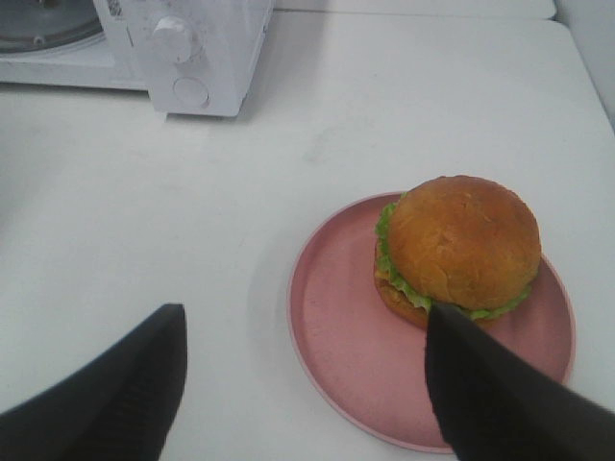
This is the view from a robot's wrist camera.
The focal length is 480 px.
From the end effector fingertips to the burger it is 8 inches.
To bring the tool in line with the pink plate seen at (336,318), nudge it right.
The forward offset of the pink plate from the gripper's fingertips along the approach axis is 9 inches.
